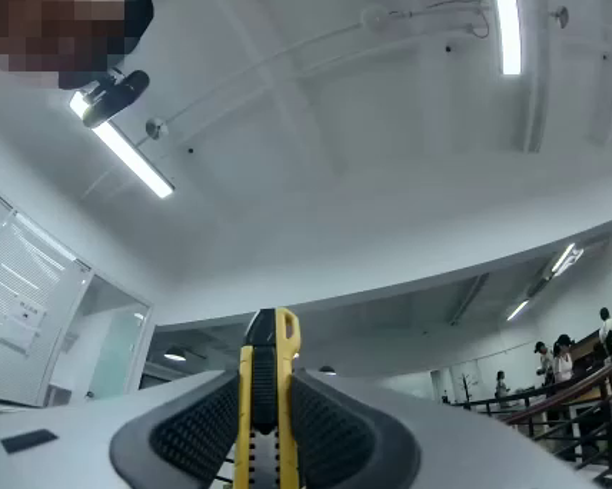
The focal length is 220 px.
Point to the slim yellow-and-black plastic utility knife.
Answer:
(263, 475)

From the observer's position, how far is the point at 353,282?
193.4 centimetres

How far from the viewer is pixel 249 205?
10.015 ft

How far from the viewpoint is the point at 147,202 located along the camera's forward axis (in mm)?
2603

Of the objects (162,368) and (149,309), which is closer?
(149,309)

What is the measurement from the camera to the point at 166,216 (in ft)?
9.499

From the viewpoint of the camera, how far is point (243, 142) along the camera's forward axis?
240.5 centimetres

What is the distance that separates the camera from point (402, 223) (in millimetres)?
2172

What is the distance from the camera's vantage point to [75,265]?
1.557 meters

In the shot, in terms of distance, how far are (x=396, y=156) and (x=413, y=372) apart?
20.281ft

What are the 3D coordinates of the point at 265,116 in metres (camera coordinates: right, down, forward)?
(-0.405, -1.434, 2.228)

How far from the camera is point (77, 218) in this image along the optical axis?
1804 millimetres

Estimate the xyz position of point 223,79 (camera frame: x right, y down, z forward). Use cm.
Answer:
(-76.5, -173.4, 186.5)

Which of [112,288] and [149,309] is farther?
[149,309]

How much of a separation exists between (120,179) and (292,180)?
2.320 metres

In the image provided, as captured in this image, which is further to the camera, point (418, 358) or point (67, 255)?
point (418, 358)

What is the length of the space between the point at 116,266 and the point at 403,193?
142.95 inches

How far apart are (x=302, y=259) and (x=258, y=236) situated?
0.805m
